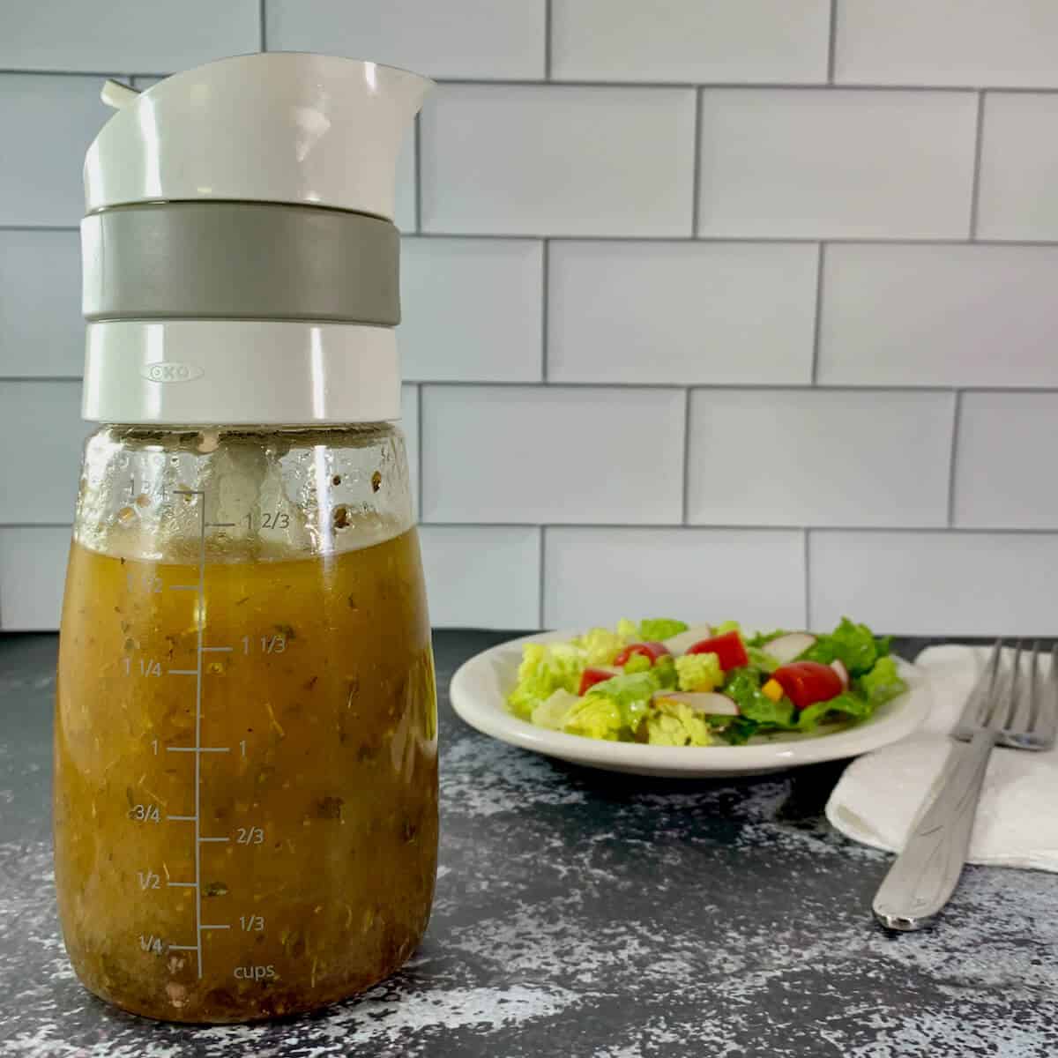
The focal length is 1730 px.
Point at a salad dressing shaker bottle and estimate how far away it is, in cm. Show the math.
Position in the image: (247, 556)
Opposite edges: (239, 1016), (254, 60)
Apparent span = √((254 − 239)² + (1016 − 60)²) = 956 px
True span ≈ 24.1 cm
Distance = focal length × true span ÷ apparent span = 1730 × 24.1 ÷ 956 = 43.6 cm
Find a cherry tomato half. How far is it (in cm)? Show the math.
Position in the image: (808, 682)
Opposite edges: (771, 677), (843, 688)
Apparent span = √((843 − 771)² + (688 − 677)²) = 73 px
True span ≈ 2.7 cm
Distance = focal length × true span ÷ apparent span = 1730 × 2.7 ÷ 73 = 64.0 cm
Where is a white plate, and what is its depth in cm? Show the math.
Position in the image: (683, 763)
Opposite edges: (455, 708), (908, 733)
Apparent span = √((908 − 455)² + (733 − 708)²) = 454 px
True span ≈ 15.2 cm
Distance = focal length × true span ÷ apparent span = 1730 × 15.2 ÷ 454 = 57.9 cm
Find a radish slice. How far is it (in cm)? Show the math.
Position in the image: (700, 702)
Opposite edges: (654, 693), (737, 708)
Apparent span = √((737 − 654)² + (708 − 693)²) = 84 px
True span ≈ 3.0 cm
Distance = focal length × true span ÷ apparent span = 1730 × 3.0 ÷ 84 = 61.8 cm
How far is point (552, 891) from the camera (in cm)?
52.3
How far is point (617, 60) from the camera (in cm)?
82.7
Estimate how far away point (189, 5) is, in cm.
82.7
